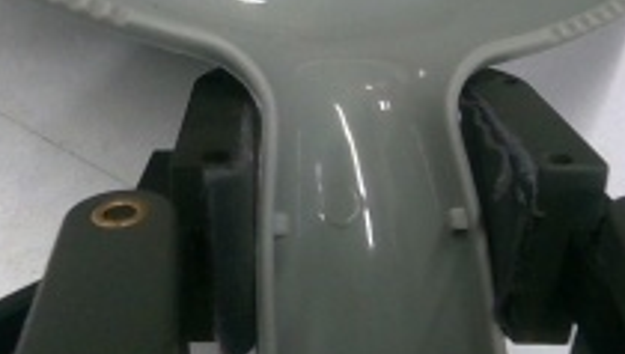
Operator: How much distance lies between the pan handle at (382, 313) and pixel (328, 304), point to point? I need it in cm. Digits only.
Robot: 0.7
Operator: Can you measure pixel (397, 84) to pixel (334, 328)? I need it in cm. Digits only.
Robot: 3.9
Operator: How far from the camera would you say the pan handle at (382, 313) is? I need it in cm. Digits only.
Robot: 8.1
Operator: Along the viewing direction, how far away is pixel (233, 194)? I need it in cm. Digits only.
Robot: 7.9
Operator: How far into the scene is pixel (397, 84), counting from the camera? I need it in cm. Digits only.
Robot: 9.8
